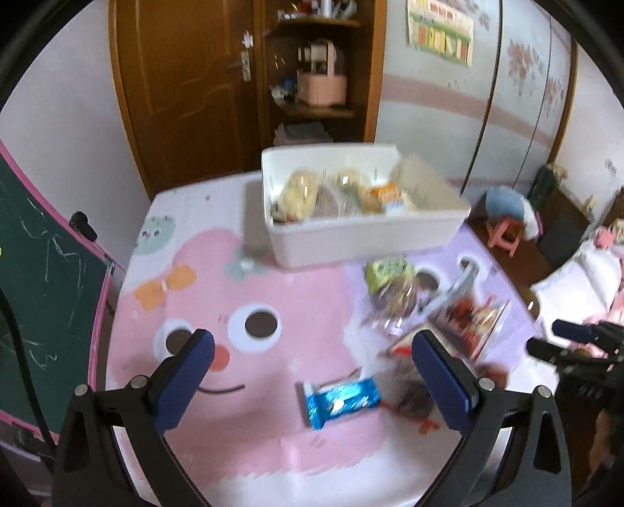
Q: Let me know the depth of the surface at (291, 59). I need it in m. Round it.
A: about 1.00 m
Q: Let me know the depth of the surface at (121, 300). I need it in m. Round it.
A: about 0.30 m
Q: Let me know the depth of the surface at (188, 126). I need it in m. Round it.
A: about 1.15 m
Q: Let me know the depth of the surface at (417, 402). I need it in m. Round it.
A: about 0.20 m
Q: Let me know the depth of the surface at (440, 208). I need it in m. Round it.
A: about 0.38 m
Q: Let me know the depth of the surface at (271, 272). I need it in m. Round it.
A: about 0.34 m
